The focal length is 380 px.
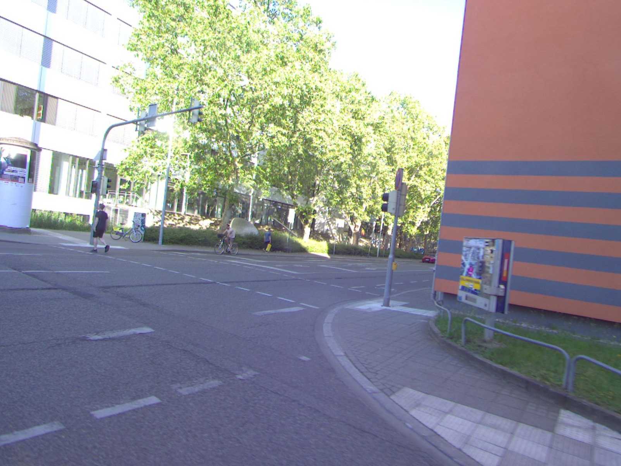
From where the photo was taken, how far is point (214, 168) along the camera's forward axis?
87.8 feet

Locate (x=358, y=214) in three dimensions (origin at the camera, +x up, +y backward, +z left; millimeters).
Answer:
(1930, -41724, -5370)

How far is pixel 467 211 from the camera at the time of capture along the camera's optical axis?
8108mm

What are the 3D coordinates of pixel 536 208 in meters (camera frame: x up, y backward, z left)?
(0.47, -7.35, -4.52)

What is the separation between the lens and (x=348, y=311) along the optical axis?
877 cm

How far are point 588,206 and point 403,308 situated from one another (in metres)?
4.82

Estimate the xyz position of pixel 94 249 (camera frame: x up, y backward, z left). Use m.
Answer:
(-0.64, -15.17, 8.19)

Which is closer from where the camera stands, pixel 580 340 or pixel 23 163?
pixel 580 340

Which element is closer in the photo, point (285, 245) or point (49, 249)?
point (49, 249)

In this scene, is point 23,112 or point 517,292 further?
point 23,112

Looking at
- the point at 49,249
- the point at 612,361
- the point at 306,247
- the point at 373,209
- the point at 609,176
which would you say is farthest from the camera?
the point at 373,209

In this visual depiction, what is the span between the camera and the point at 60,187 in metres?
31.1

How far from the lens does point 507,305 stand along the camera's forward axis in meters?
5.24

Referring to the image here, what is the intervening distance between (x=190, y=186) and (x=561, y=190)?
22183 millimetres

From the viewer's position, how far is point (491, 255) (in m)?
5.32

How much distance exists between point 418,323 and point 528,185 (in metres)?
3.50

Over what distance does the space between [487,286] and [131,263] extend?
37.3ft

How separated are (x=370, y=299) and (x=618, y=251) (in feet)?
20.6

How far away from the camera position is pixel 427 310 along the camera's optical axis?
10.0 meters

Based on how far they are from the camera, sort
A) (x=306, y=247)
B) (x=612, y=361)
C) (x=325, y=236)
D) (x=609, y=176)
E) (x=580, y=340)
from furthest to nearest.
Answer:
(x=325, y=236), (x=306, y=247), (x=609, y=176), (x=580, y=340), (x=612, y=361)

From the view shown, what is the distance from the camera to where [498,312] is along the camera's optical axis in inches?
205

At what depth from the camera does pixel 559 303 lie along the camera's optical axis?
23.0 ft

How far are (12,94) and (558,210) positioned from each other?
33247 mm
